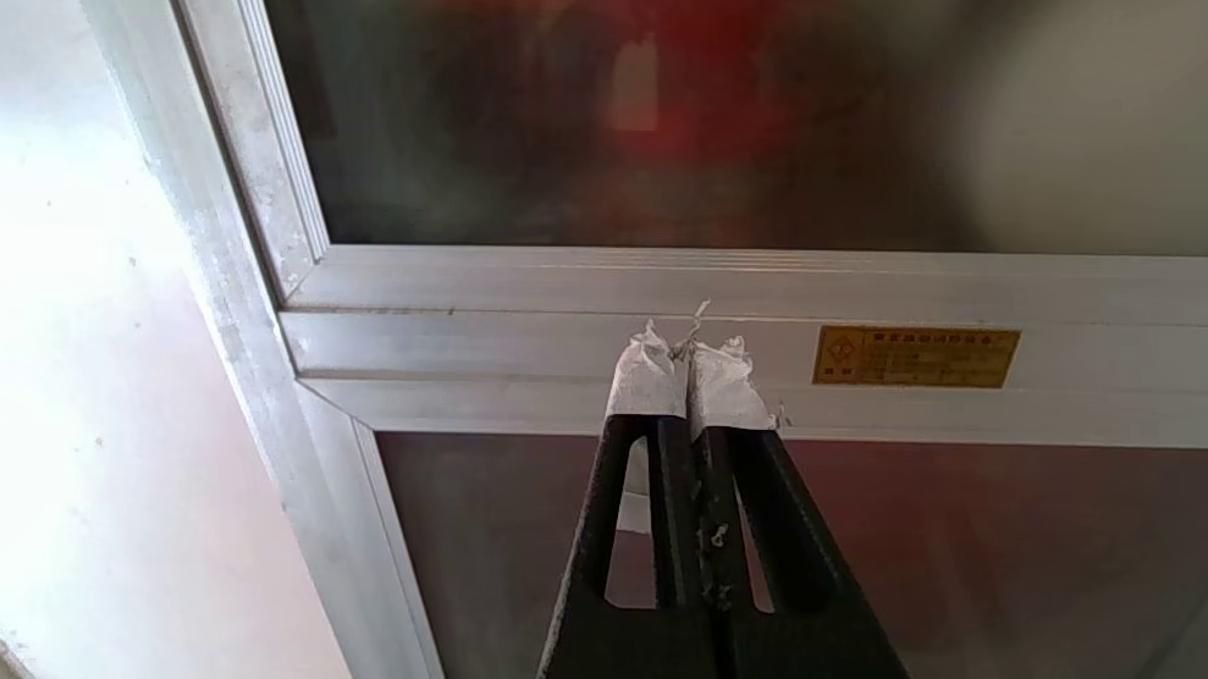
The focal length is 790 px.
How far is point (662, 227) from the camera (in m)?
0.355
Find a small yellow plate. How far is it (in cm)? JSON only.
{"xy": [915, 358], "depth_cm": 37.3}
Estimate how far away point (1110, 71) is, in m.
0.313
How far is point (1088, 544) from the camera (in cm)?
44.6
